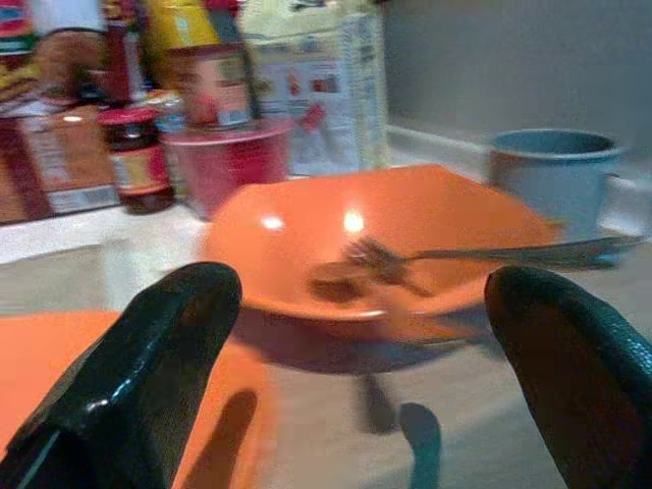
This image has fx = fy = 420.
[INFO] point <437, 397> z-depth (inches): 7.5
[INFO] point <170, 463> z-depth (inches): 2.8
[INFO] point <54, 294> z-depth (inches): 11.8
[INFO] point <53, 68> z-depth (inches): 16.2
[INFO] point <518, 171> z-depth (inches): 10.2
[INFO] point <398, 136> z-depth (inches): 22.7
